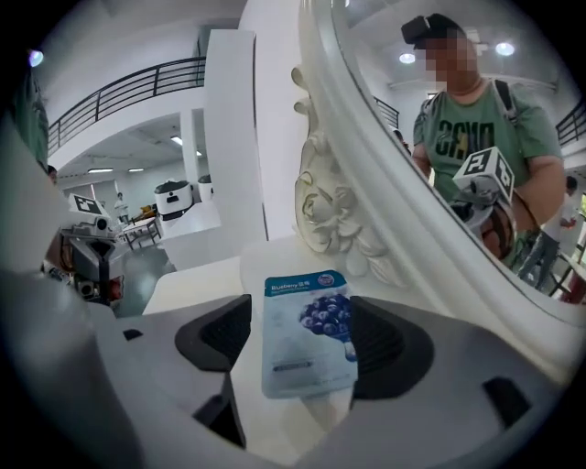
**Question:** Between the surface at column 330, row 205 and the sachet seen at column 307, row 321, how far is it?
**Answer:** 0.14 m

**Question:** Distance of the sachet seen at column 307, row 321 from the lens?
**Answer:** 0.14 m

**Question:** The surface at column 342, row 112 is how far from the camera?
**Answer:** 0.10 m

